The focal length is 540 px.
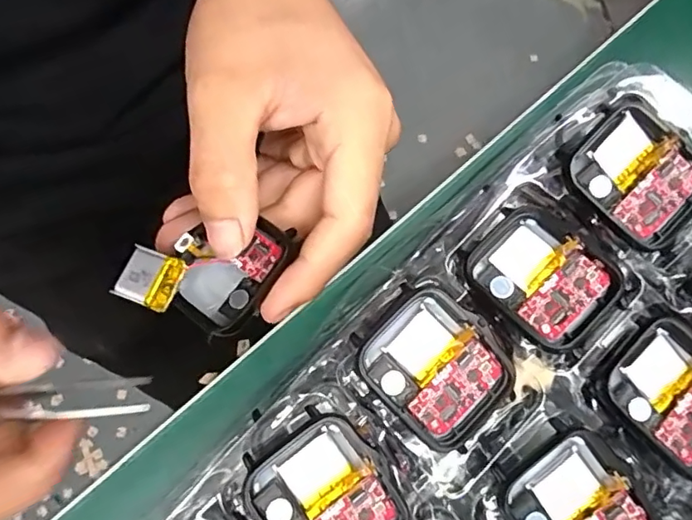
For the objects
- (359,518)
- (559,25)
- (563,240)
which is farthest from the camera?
(559,25)

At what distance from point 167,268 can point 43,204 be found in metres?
0.28

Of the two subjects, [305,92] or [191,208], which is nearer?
[305,92]

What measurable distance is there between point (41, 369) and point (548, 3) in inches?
44.28

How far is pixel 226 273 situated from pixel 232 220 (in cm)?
2.5

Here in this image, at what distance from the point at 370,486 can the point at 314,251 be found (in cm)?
7.7

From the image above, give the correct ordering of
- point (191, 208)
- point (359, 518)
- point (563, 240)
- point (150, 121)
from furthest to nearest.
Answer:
point (150, 121)
point (191, 208)
point (563, 240)
point (359, 518)

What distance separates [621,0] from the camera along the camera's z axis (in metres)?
1.05

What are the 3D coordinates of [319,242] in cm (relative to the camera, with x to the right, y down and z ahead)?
(-0.9, -0.6, 18.4)

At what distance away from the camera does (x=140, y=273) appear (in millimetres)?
190

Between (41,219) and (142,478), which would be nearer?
(142,478)

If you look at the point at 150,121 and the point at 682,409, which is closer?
the point at 682,409

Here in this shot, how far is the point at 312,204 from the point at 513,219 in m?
0.07

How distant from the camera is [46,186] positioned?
408mm

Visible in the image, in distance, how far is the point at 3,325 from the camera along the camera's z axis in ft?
0.55

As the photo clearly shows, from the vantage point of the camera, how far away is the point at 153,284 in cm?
18.7

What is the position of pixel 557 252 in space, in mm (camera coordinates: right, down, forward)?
(70, -2, 178)

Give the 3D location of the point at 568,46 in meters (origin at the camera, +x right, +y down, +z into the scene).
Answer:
(0.419, -0.402, 1.011)

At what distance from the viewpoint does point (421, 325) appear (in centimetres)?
16.8

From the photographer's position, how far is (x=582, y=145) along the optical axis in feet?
0.59

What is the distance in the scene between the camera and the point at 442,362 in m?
0.17

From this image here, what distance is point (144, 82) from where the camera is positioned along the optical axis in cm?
34.7

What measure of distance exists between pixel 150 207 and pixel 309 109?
29.6cm
